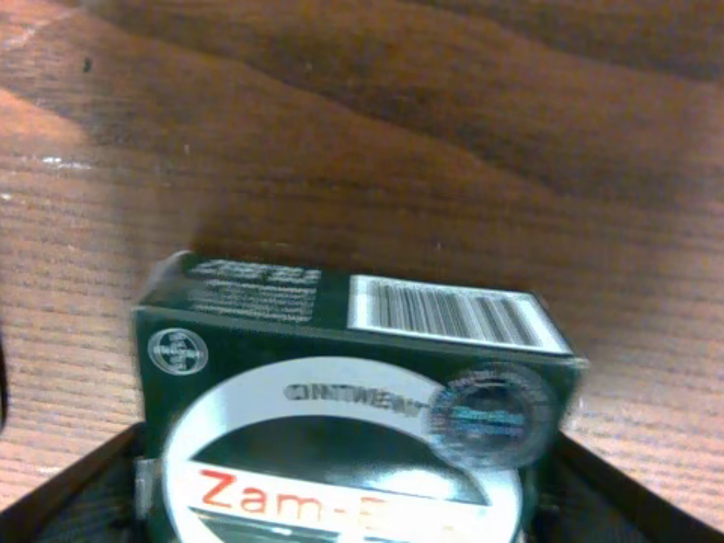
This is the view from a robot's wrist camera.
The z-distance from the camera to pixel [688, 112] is 77 millimeters.
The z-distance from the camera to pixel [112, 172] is 84 millimeters.
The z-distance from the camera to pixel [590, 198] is 83 millimeters.
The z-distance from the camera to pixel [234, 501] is 75 millimeters.
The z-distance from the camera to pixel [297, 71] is 76 millimeters.
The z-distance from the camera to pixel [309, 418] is 70 millimeters.
